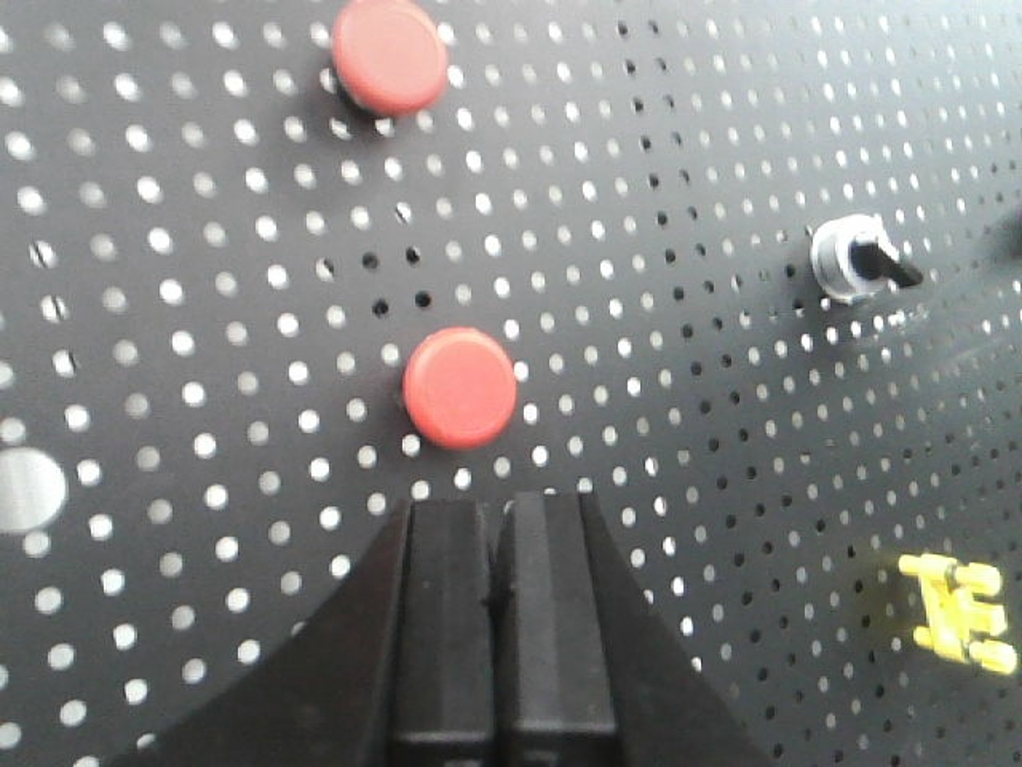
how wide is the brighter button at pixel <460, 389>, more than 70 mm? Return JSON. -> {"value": false}
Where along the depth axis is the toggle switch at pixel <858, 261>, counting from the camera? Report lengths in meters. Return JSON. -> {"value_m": 0.334}
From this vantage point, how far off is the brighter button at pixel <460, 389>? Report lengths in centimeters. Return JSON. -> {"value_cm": 25.0}
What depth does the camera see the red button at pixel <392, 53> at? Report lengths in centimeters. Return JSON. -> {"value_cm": 24.7}
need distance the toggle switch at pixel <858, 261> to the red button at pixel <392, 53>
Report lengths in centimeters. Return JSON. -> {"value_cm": 21.2}
